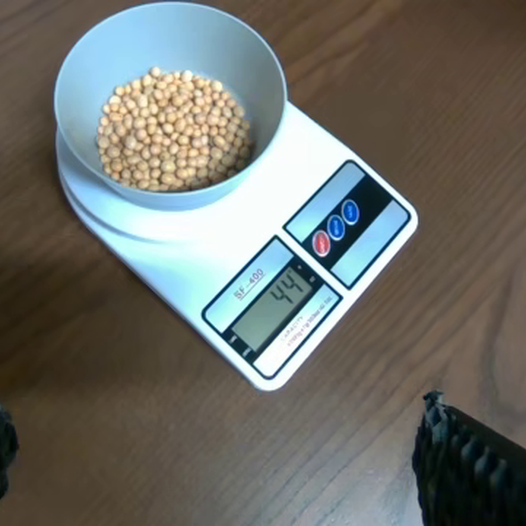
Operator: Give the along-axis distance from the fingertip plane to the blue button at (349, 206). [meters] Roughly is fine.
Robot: 0.21
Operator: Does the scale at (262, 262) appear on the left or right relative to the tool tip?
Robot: right
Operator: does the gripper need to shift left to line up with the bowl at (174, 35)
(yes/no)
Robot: Yes.
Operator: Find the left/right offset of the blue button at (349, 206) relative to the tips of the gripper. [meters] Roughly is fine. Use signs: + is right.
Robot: +0.08
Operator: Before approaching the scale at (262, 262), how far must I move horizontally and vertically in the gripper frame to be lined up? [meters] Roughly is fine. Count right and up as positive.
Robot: (+0.03, -0.05)
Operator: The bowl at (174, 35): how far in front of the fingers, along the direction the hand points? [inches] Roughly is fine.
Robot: 9
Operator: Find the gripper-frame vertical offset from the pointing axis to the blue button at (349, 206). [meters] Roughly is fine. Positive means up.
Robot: -0.03
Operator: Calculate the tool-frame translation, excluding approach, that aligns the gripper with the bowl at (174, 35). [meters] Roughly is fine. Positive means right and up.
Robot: (-0.03, +0.07)
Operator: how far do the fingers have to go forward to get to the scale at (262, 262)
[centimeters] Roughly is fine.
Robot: 18
